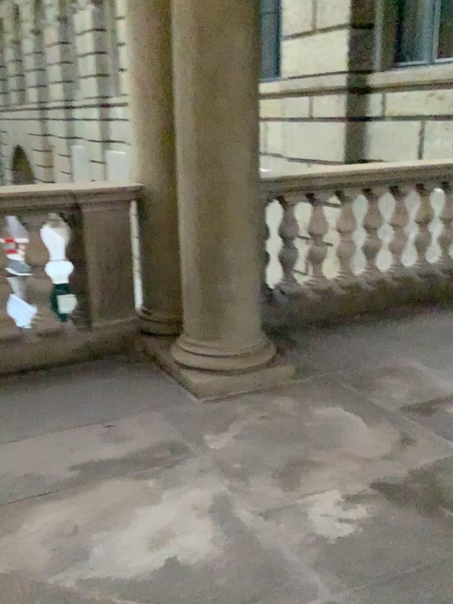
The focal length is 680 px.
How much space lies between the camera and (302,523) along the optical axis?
2.35m

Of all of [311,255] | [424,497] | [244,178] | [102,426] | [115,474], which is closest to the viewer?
[424,497]

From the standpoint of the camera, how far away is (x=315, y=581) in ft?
6.72

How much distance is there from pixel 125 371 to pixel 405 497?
1.78 metres

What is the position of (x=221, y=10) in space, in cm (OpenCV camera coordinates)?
(-2, -129, 310)

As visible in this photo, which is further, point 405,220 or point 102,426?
point 405,220

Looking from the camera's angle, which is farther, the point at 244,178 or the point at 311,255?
the point at 311,255

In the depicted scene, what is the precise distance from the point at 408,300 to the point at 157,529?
3.13m

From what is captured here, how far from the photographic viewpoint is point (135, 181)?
3950 millimetres

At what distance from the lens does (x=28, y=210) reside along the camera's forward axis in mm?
3680

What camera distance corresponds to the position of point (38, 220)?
3.73 meters

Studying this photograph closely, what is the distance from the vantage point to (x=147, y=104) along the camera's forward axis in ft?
12.3

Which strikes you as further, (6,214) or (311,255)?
(311,255)

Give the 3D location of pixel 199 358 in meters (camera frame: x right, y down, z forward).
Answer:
(-0.14, 0.29, 3.49)

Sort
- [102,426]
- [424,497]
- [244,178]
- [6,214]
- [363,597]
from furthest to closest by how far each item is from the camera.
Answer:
[6,214] > [244,178] > [102,426] > [424,497] > [363,597]

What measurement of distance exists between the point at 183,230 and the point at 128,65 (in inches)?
41.7

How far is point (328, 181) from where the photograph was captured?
449cm

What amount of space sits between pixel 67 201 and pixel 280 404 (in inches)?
62.8

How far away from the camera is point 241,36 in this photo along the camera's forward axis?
314 centimetres

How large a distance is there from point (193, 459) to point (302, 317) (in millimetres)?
1934

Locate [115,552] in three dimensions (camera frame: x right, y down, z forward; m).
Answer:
(-0.36, 0.82, 2.20)

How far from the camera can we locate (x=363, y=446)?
2899 mm

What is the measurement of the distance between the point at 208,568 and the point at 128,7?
2.89m
